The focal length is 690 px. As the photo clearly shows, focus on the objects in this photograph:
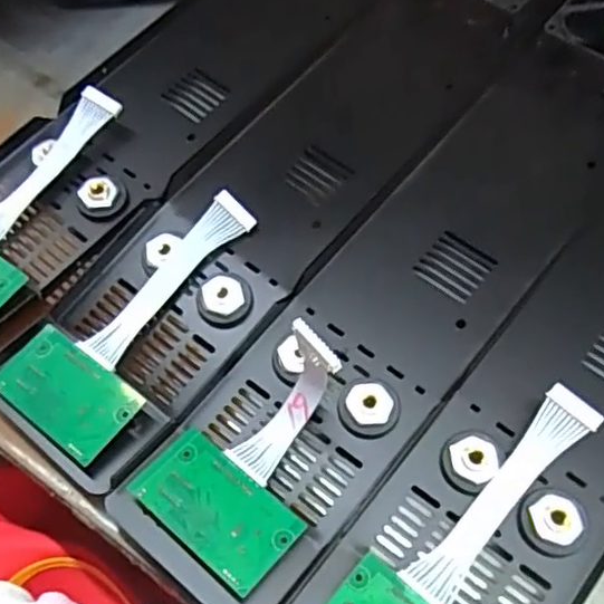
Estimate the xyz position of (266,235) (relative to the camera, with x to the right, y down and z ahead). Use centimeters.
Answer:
(-2.1, -3.7, 40.1)

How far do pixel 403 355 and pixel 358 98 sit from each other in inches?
6.78

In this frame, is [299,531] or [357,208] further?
[357,208]

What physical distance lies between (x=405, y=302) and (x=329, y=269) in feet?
0.148

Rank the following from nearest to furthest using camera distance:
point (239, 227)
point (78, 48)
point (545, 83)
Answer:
point (239, 227), point (545, 83), point (78, 48)

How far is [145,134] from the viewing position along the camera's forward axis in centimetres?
44.6

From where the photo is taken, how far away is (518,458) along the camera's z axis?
328mm

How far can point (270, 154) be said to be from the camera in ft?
1.400

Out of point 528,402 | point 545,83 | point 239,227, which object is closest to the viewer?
point 528,402

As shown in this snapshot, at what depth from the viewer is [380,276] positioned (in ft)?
1.280

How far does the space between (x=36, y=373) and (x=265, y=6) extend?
0.284m

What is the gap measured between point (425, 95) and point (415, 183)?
0.067m

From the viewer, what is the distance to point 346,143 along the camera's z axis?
427 mm

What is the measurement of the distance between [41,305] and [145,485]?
5.11 inches

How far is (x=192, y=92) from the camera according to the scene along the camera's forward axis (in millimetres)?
454

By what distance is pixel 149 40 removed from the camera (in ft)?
1.571

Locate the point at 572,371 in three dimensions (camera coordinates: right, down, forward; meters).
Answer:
(0.135, 0.036, 0.358)

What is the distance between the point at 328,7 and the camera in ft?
1.546

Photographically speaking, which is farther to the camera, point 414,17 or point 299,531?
point 414,17

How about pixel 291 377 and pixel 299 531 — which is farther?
pixel 291 377

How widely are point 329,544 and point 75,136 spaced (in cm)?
28.5

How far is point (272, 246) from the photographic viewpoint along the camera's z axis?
39.6 cm

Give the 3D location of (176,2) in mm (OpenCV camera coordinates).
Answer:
(-90, -210, 501)
